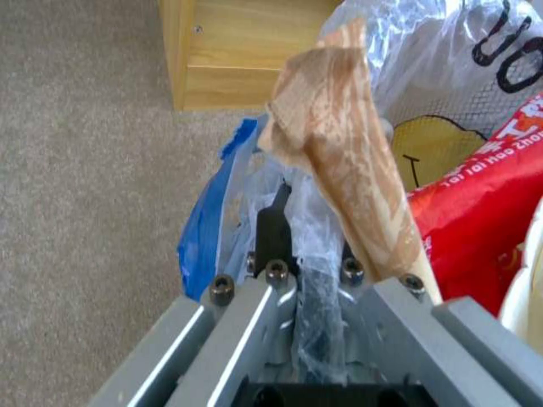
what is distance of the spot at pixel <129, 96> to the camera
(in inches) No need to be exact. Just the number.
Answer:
20
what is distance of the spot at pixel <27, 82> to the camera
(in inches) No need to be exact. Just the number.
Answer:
18
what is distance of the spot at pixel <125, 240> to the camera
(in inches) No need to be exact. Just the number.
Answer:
17
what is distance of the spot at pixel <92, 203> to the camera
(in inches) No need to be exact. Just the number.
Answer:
17
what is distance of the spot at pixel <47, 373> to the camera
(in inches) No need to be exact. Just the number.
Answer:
14
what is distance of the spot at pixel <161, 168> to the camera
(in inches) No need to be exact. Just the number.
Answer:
19
